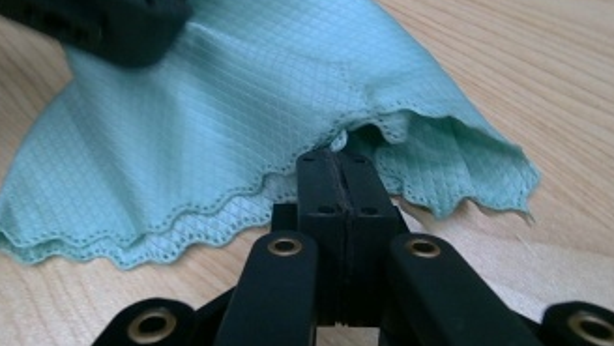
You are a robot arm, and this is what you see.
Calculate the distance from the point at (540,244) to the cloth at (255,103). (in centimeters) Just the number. 8.5
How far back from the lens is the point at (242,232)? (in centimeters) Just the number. 11.2
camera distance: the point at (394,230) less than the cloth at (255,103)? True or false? True
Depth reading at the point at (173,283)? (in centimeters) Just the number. 11.0
